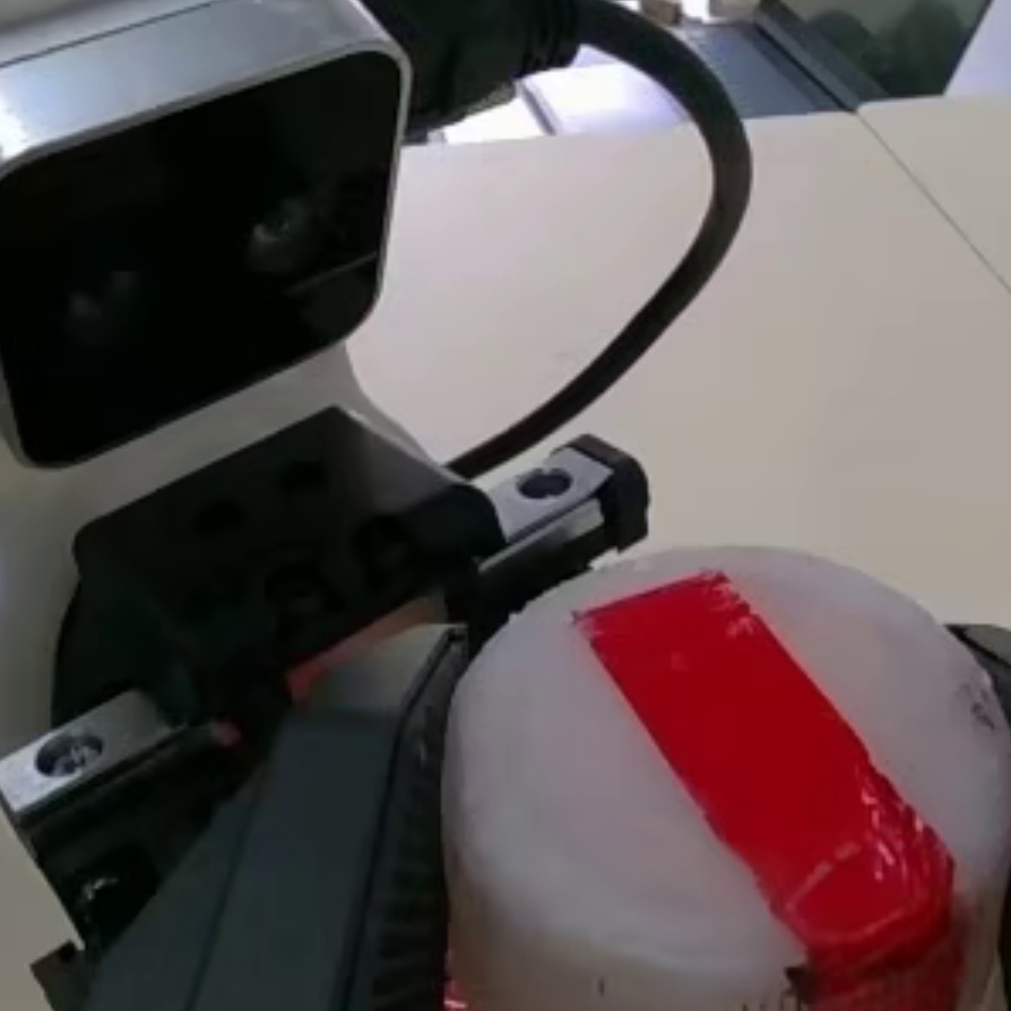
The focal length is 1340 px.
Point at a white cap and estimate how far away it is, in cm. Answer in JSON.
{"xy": [625, 958], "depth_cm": 7.5}
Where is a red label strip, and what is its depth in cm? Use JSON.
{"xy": [849, 866], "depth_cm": 7.7}
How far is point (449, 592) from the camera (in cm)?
14.9
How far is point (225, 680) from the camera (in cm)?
13.0
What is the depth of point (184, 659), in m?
0.132
